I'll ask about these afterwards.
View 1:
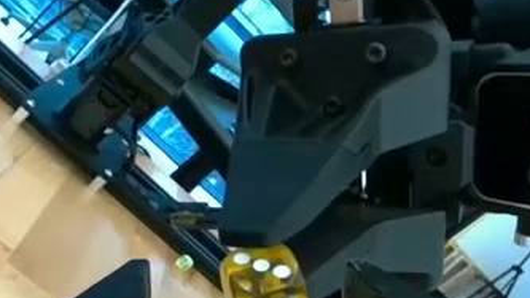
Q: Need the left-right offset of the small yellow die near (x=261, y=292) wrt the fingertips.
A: Right: 0.3 centimeters
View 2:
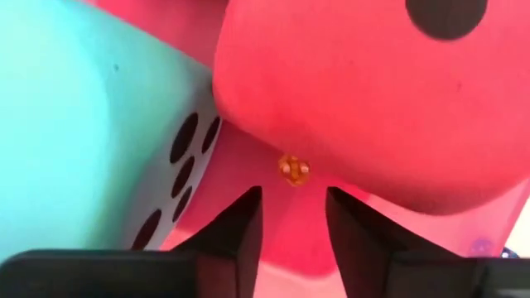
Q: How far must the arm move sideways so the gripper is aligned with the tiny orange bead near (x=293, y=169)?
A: Right: 0.2 centimeters
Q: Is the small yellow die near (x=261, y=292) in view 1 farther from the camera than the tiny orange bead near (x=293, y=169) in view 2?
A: No
